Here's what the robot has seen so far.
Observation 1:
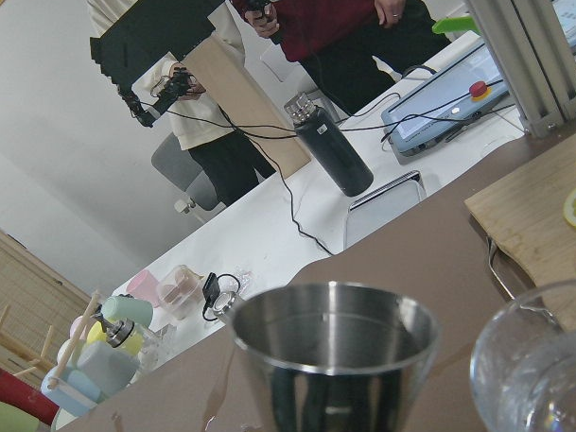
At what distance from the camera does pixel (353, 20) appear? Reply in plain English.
The estimated depth of pixel (353, 20) from the camera is 133.1 centimeters.
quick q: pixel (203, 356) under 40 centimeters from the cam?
no
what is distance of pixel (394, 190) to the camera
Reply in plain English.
Seen from the camera, pixel (394, 190) lies at a depth of 74.3 centimeters.
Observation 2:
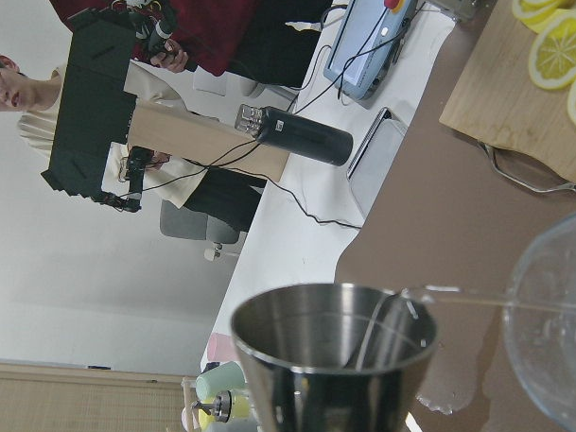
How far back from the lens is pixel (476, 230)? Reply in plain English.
Relative to the camera, pixel (476, 230) sits at a depth of 40.1 centimeters.
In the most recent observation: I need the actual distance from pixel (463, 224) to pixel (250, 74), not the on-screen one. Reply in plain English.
The direct distance between pixel (463, 224) and pixel (250, 74) works out to 116.6 centimeters.
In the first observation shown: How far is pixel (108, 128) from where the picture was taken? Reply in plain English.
In camera coordinates, pixel (108, 128) has a depth of 238.8 centimeters.
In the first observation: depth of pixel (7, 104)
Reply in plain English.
The camera sees pixel (7, 104) at a depth of 227.9 centimeters.
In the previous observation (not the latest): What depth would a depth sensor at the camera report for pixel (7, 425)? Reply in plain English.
Looking through the camera, pixel (7, 425) is about 82.9 centimeters away.
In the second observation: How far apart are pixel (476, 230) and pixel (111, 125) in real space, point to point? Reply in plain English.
The distance separating pixel (476, 230) and pixel (111, 125) is roughly 86.2 centimeters.
